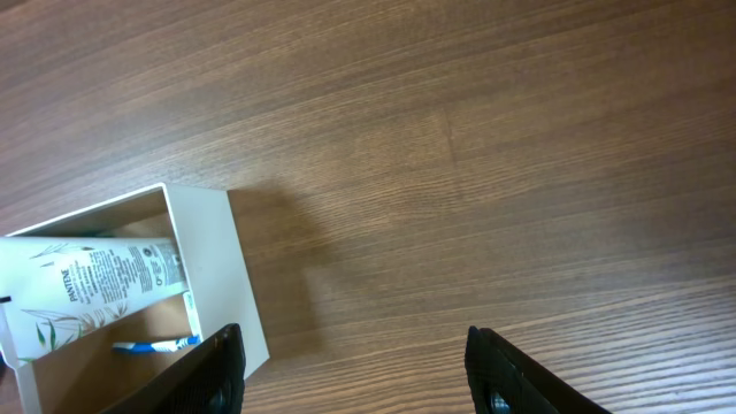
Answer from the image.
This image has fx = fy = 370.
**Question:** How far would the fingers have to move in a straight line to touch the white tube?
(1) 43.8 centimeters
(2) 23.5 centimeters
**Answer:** 2

